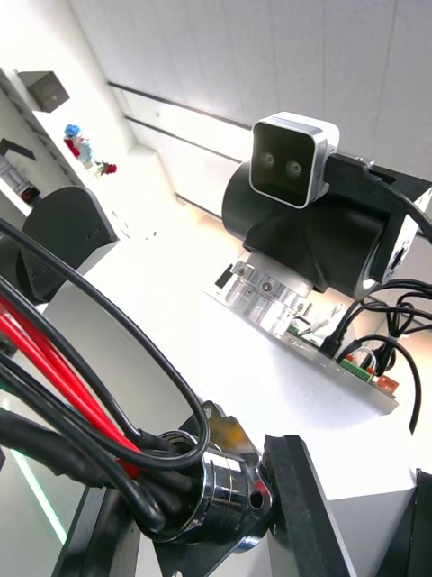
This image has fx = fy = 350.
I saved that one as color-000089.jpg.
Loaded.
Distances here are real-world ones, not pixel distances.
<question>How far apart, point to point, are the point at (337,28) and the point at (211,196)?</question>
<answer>1.86 m</answer>
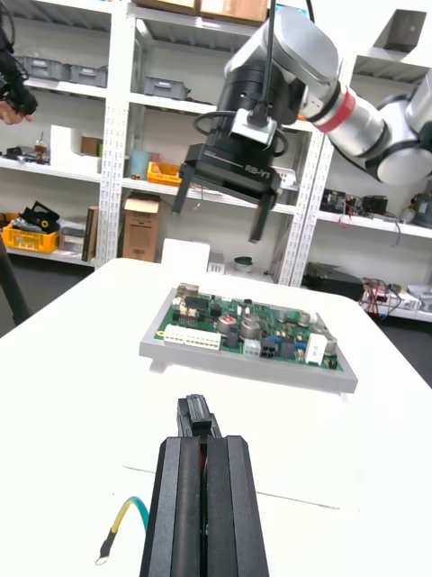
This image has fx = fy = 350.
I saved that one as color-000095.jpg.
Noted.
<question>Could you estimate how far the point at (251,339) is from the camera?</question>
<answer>0.34 m</answer>
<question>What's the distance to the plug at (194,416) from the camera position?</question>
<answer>0.12 m</answer>
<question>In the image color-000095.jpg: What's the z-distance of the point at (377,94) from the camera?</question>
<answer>2.65 m</answer>
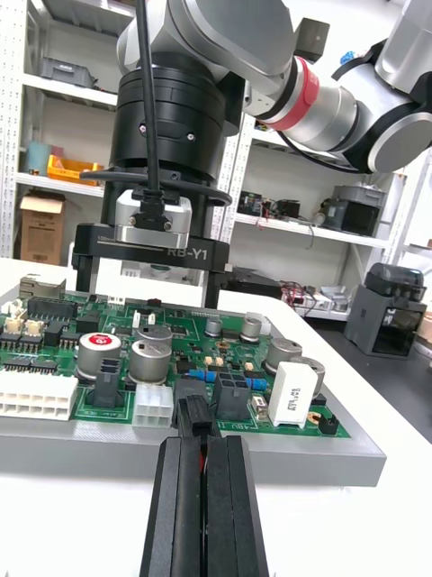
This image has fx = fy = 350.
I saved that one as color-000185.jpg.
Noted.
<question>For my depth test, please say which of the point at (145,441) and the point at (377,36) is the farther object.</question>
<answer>The point at (377,36)</answer>
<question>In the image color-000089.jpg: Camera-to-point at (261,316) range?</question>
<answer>0.25 m</answer>
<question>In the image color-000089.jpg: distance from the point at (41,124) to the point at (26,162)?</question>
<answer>0.33 m</answer>
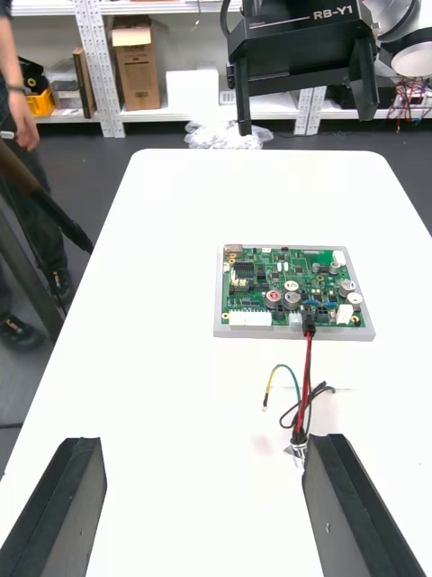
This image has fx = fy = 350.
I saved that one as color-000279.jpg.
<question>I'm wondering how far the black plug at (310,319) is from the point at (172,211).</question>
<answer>0.53 m</answer>
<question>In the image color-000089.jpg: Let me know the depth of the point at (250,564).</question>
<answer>0.14 m</answer>
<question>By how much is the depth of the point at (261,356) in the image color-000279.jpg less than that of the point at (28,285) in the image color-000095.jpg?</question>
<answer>1.87 m</answer>
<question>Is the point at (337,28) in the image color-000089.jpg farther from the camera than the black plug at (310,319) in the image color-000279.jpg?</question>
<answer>Yes</answer>
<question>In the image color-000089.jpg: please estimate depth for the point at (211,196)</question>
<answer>3.16 m</answer>
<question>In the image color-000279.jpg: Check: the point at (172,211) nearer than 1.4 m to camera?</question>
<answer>Yes</answer>
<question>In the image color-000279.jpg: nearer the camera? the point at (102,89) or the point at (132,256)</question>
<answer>The point at (132,256)</answer>
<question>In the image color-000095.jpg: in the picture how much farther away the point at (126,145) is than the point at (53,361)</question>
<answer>2.08 m</answer>
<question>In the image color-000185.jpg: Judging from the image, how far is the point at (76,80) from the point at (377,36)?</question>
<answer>2.25 m</answer>
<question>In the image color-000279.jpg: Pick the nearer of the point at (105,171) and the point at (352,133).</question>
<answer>The point at (105,171)</answer>
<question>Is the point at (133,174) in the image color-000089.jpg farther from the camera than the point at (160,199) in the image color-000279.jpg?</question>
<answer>Yes</answer>
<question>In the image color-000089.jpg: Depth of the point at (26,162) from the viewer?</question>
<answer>2.64 m</answer>
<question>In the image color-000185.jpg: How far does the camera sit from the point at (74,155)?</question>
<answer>2.60 m</answer>
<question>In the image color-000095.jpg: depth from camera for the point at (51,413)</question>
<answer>0.42 m</answer>
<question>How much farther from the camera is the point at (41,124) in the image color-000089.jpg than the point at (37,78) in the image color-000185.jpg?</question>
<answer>0.42 m</answer>
